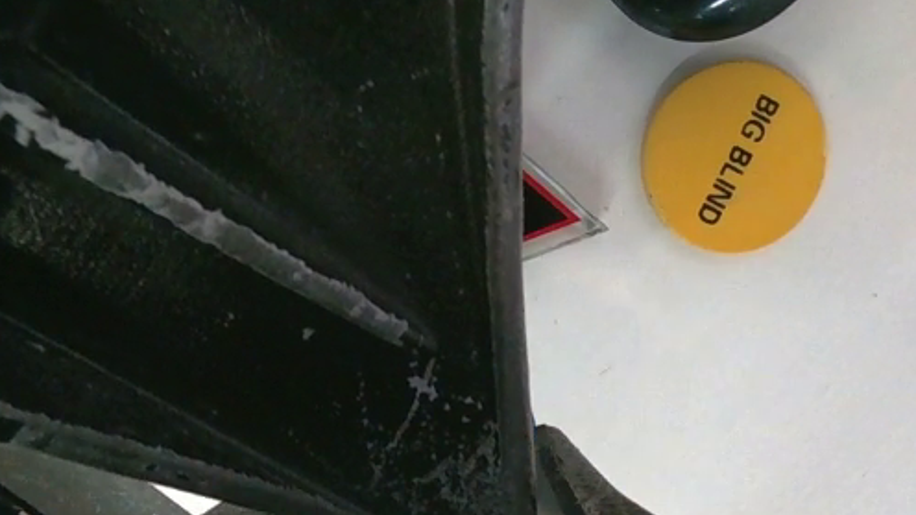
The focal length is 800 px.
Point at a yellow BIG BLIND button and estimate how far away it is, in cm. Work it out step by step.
Location: (735, 135)
Edges: (734, 63), (734, 251)
Span in the image = 251 - 63 = 188 px
Actual span: about 4.7 cm
Distance from the camera = focal length * actual span / span in the image = 800 * 4.7 / 188 = 20.0 cm
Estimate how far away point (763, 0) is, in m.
0.175
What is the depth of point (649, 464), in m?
0.219
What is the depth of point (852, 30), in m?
0.200
